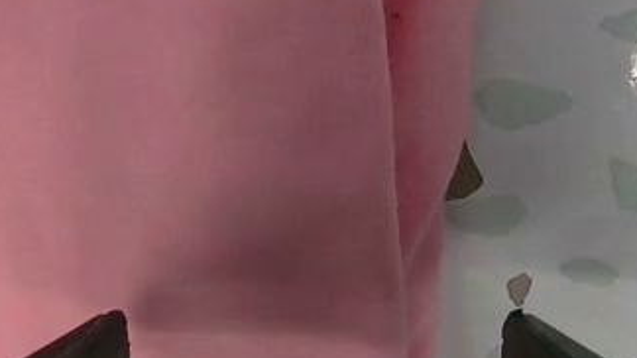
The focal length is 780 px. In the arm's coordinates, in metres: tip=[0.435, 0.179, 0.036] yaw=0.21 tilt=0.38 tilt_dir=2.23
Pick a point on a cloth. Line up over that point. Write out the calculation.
Cloth: pixel (57, 40)
Going straight down, the gripper lands at: (313, 333)
Gap right in the image ≈ -0.041 m
Gap up in the image ≈ 0.056 m
Image right, in the arm's axes = (cos(yaw), sin(yaw)) = (cos(0.21), sin(0.21)) = (0.978, 0.208)
Image up, in the arm's axes = (-sin(yaw), cos(yaw)) = (-0.208, 0.978)
Move = gap right × image right + gap up × image up = -0.041 × (0.978, 0.208) + 0.056 × (-0.208, 0.978) = (-0.052, 0.046) m
Goal = tip + move = (0.435, 0.179) + (-0.052, 0.046) = (0.383, 0.225) m
Length of the move = √((-0.052)² + 0.046²) = 0.069 m
Lined up to begin with (within 0.02 m)? 0.069 ≥ 0.02, so no
